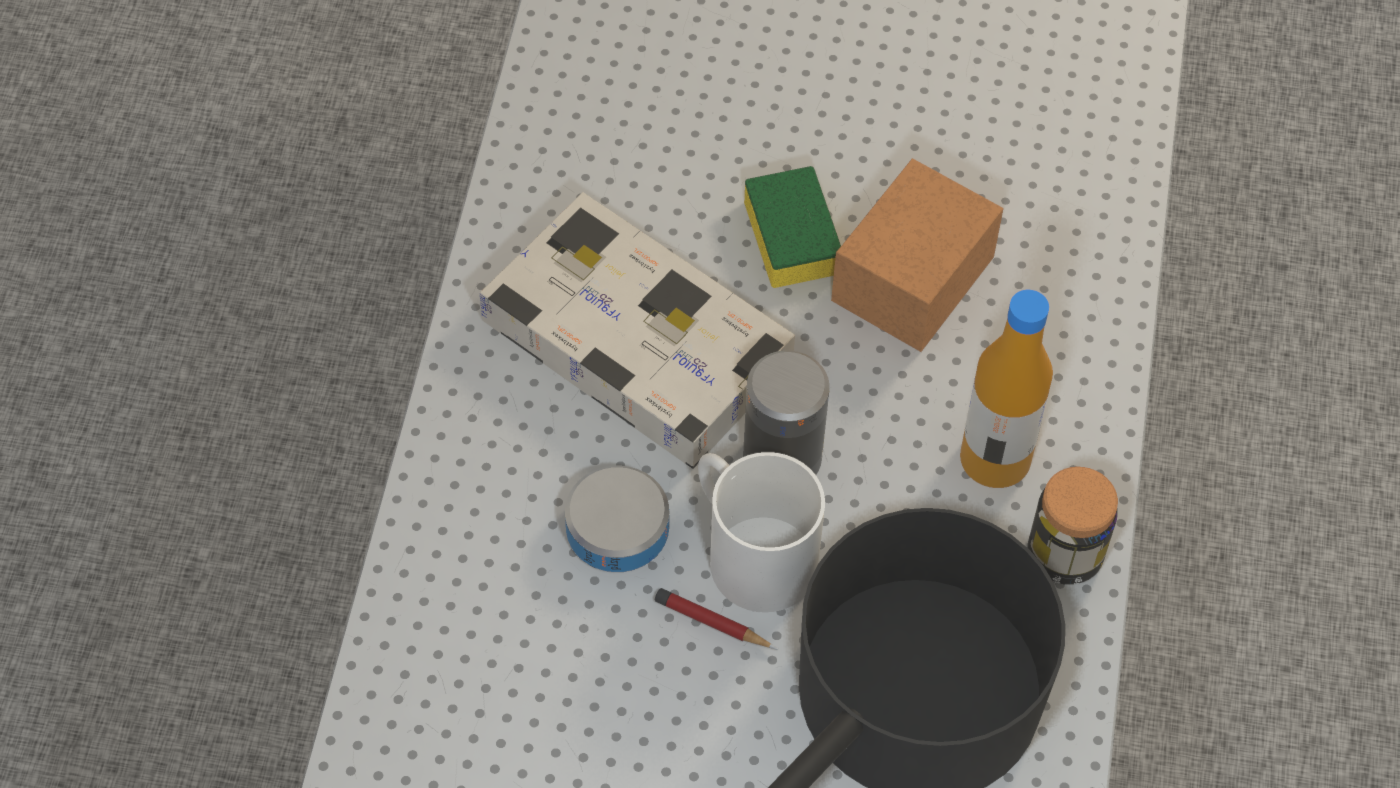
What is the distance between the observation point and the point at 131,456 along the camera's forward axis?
9.774ft

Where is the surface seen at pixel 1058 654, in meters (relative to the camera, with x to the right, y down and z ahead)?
(0.271, 0.197, 1.934)

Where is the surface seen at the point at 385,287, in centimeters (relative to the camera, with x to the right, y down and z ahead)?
(-38.1, -12.9, 310.6)

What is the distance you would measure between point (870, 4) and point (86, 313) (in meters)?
1.157

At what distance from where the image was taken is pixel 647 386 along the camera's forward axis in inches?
83.80

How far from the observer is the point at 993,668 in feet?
6.703

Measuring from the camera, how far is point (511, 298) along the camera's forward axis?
217.2 cm

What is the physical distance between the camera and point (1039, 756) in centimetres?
200.9

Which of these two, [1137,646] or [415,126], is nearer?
[1137,646]

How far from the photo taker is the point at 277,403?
3.019 meters

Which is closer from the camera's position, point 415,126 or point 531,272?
point 531,272

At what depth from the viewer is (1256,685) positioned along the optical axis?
2.846m

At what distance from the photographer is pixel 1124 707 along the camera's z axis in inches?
111.41

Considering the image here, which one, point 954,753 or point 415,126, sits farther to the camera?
point 415,126

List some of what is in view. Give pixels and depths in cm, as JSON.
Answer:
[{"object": "marker", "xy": [710, 618], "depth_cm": 205.4}, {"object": "sponge", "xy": [792, 226], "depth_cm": 222.6}]

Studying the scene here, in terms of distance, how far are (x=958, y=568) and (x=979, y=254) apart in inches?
11.80

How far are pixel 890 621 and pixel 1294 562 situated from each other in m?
1.011

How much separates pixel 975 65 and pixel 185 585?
1116 mm
